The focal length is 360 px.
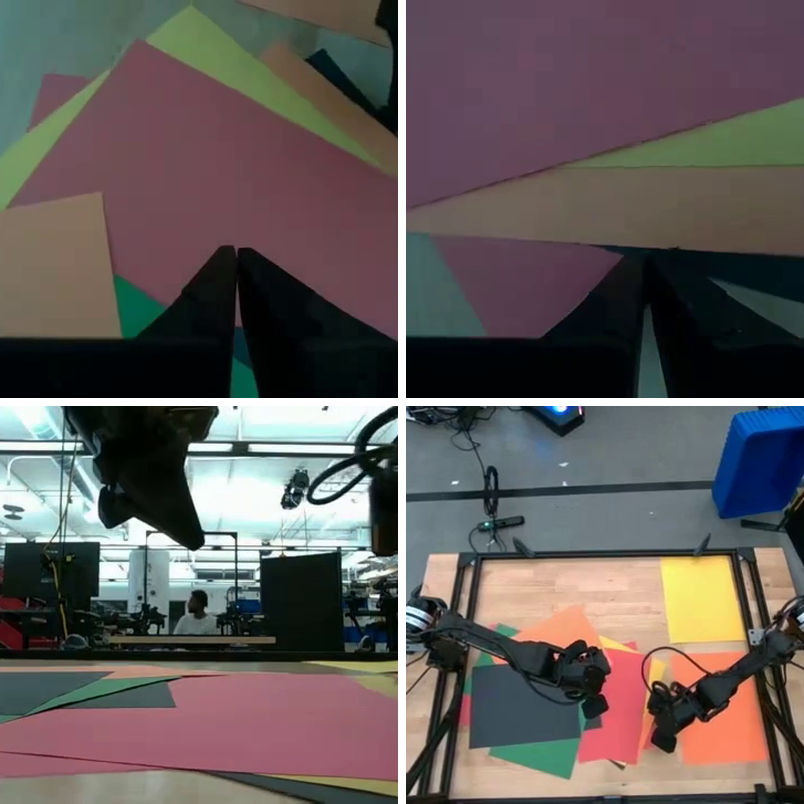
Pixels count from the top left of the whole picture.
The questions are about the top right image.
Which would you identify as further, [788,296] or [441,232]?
[441,232]

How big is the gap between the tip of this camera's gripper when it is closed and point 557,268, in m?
0.03

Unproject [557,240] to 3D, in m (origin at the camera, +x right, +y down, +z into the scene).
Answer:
(-0.014, 0.012, 0.108)

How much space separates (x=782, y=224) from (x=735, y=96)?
3.4 centimetres

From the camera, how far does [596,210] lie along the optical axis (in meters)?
0.10

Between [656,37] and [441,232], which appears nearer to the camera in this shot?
[656,37]

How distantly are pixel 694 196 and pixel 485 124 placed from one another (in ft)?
0.22

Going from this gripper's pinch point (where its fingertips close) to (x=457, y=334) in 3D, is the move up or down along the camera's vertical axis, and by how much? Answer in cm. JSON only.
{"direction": "down", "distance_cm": 2.6}

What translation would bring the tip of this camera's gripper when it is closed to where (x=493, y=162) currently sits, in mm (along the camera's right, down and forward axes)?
(-45, -30, 1)

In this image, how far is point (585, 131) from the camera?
102mm

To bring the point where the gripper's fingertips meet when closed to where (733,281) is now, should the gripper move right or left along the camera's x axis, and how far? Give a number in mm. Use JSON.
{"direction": "right", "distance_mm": 24}

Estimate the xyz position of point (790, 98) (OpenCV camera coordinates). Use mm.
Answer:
(44, -24, 86)

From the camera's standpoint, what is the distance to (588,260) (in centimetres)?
10.6

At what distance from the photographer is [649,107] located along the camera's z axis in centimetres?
9.6

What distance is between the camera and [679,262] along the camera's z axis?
92 millimetres

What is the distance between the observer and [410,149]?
11.8 cm

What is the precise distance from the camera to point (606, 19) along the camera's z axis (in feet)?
0.33

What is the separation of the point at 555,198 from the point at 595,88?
0.03 m

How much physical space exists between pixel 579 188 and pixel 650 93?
0.108 ft

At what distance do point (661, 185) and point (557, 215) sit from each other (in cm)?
3.2

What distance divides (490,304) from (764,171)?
0.09 metres

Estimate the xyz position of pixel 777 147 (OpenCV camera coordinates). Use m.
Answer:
(0.042, -0.012, 0.087)

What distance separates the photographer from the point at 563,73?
0.10 m

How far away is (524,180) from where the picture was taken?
0.356 feet

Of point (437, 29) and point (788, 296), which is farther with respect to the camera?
point (437, 29)
